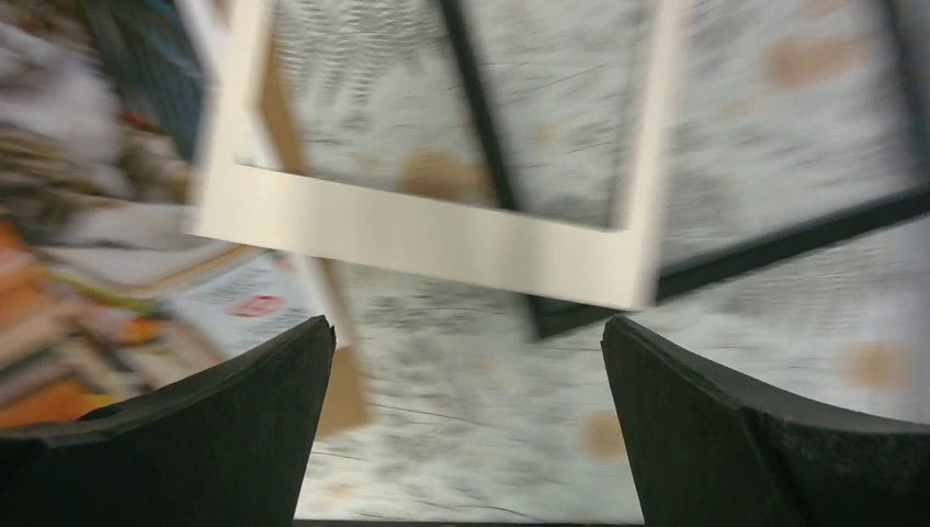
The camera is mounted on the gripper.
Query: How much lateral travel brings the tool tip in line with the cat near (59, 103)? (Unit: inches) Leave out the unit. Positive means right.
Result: -10.2
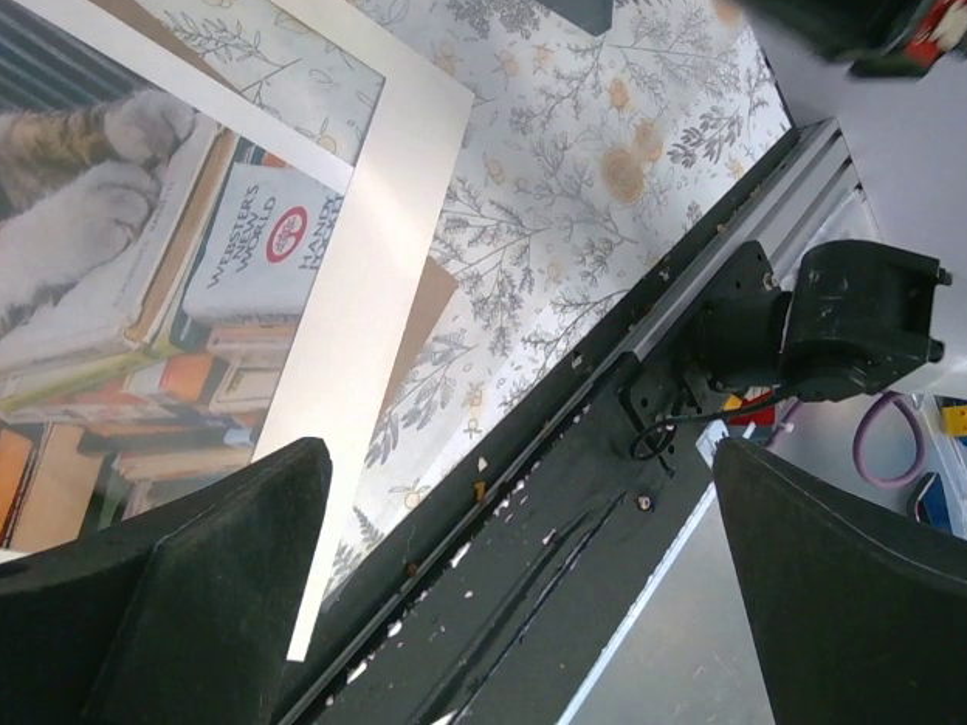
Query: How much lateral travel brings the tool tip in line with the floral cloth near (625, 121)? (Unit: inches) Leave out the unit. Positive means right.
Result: 2.5
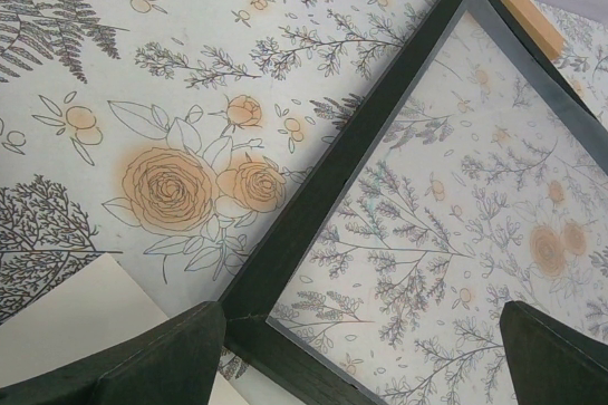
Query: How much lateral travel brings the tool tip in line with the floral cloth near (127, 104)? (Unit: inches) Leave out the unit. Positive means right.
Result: -4.1
